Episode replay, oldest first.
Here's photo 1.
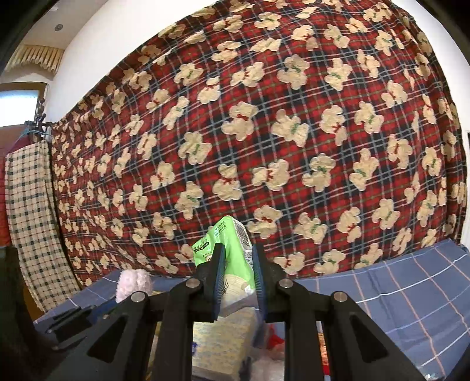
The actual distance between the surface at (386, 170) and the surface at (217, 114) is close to 0.373 m.
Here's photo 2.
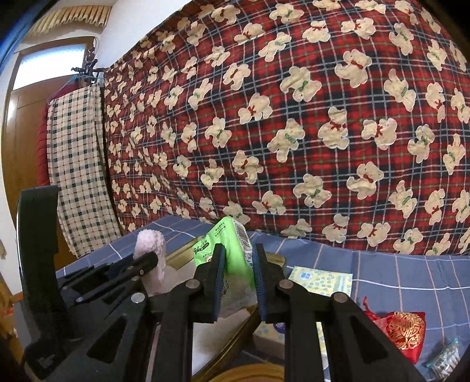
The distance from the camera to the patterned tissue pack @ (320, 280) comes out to 0.204 m.
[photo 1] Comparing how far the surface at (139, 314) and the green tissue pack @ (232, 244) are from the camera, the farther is the green tissue pack @ (232, 244).
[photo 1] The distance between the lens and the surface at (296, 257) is 0.379 m.
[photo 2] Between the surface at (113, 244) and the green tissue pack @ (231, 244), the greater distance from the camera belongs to the surface at (113, 244).
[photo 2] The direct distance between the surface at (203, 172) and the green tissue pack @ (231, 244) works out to 0.363 m.
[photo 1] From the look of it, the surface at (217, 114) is 0.330 m from the camera.
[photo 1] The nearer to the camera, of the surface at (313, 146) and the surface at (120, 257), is the surface at (313, 146).
